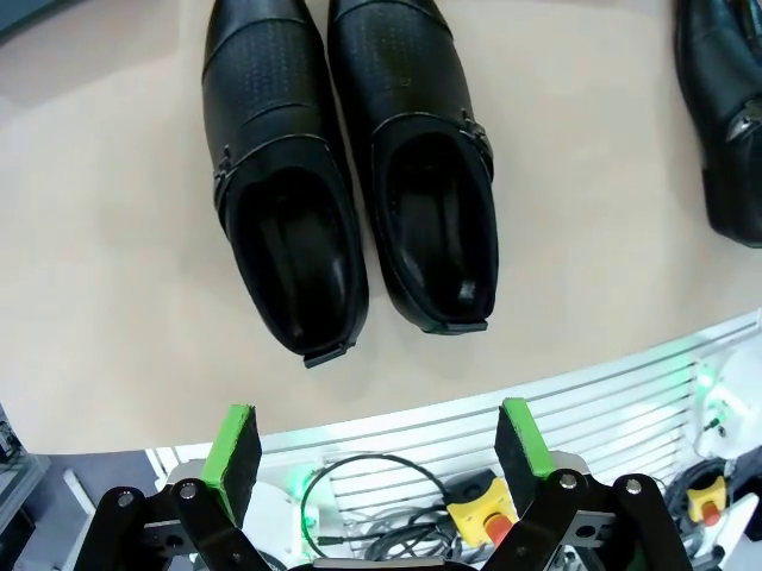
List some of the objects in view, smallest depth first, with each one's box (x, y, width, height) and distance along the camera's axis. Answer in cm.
1. black leather shoe: [329, 0, 169, 334], 21.3 cm
2. black leather shoe: [202, 0, 166, 366], 21.6 cm

